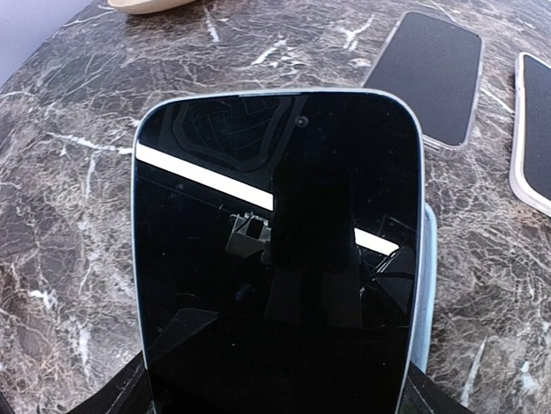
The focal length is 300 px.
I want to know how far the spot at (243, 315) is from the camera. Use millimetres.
It's roughly 71 mm from the lens.
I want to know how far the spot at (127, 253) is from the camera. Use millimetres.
It's roughly 150 mm from the lens.
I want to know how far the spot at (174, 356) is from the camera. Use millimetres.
It's roughly 71 mm from the lens.
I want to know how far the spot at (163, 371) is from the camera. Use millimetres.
It's roughly 71 mm from the lens.
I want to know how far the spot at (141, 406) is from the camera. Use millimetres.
It's roughly 69 mm from the lens.
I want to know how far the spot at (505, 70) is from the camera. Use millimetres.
It's roughly 182 mm from the lens.
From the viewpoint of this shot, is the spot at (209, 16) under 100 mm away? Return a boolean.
False
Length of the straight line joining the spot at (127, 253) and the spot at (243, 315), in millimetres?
Around 108 mm, point to point.
